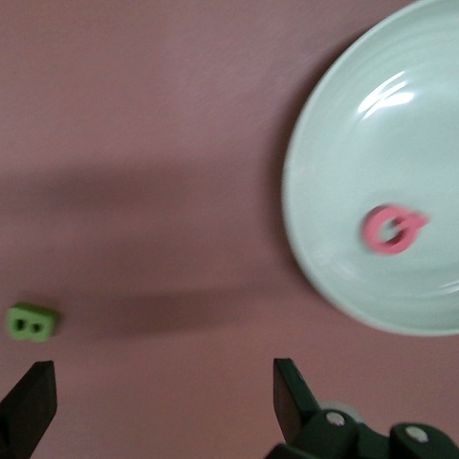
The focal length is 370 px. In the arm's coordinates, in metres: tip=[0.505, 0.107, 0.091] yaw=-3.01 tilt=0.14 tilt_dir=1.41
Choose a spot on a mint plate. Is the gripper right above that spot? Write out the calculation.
Mint plate: at (417, 123)
Going straight down, the gripper lands at: (177, 282)
Offset right in the image ≈ 0.149 m
Offset up in the image ≈ 0.105 m
Image right, in the arm's axes = (cos(yaw), sin(yaw)) = (cos(-3.01), sin(-3.01)) = (-0.991, -0.131)
Image up, in the arm's axes = (-sin(yaw), cos(yaw)) = (0.131, -0.991)
Move = offset right × image right + offset up × image up = 0.149 × (-0.991, -0.131) + 0.105 × (0.131, -0.991) = (-0.134, -0.124) m
New position = tip + move = (0.505, 0.107) + (-0.134, -0.124) = (0.371, -0.017) m
Distance to move = √((-0.134)² + (-0.124)²) = 0.183 m
Lined up (within 0.02 m)? 0.183 ≥ 0.02, so no
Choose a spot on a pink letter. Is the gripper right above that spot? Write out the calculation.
Pink letter: at (392, 230)
Going straight down, the gripper lands at: (177, 282)
Offset right in the image ≈ 0.141 m
Offset up in the image ≈ 0.038 m
Image right, in the arm's axes = (cos(yaw), sin(yaw)) = (cos(-3.01), sin(-3.01)) = (-0.991, -0.131)
Image up, in the arm's axes = (-sin(yaw), cos(yaw)) = (0.131, -0.991)
Move = offset right × image right + offset up × image up = 0.141 × (-0.991, -0.131) + 0.038 × (0.131, -0.991) = (-0.135, -0.056) m
New position = tip + move = (0.505, 0.107) + (-0.135, -0.056) = (0.370, 0.051) m
Distance to move = √((-0.135)² + (-0.056)²) = 0.146 m
Lined up (within 0.02 m)? 0.146 ≥ 0.02, so no
